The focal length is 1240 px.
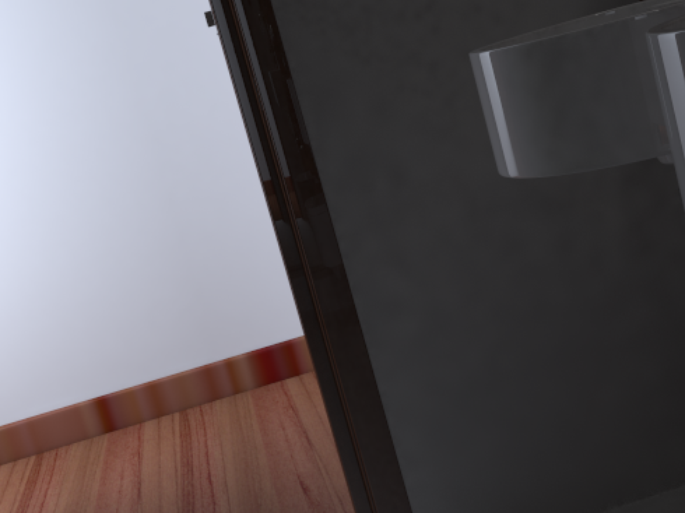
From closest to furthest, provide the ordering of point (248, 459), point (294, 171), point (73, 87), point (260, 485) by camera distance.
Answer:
1. point (294, 171)
2. point (260, 485)
3. point (248, 459)
4. point (73, 87)

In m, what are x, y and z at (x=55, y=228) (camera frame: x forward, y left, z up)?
(3.58, 0.83, 0.08)

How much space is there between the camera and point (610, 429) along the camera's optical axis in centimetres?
220

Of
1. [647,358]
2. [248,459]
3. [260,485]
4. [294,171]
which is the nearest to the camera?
[294,171]

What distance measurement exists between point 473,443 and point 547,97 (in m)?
0.85

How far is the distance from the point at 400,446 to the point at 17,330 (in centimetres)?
179

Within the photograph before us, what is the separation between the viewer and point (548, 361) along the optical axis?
2167 millimetres

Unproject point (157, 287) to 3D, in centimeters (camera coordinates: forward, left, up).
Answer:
(364, 54, -9)

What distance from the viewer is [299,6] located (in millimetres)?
2026

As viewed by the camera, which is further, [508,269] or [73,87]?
[73,87]

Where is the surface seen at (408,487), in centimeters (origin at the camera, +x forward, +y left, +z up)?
(216, -12, -40)

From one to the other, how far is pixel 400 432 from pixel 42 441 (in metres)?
1.80

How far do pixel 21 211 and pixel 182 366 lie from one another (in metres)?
0.65

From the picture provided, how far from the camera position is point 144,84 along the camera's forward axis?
356 centimetres

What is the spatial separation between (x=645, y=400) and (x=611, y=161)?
0.85m

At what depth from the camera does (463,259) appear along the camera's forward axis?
2121 mm

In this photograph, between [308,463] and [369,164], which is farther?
[308,463]

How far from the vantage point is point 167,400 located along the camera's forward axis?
3.67 metres

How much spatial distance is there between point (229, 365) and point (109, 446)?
0.42 metres

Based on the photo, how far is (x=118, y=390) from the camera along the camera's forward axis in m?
3.67

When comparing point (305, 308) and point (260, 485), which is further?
point (260, 485)

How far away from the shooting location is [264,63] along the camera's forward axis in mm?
2031

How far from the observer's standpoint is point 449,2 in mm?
2059
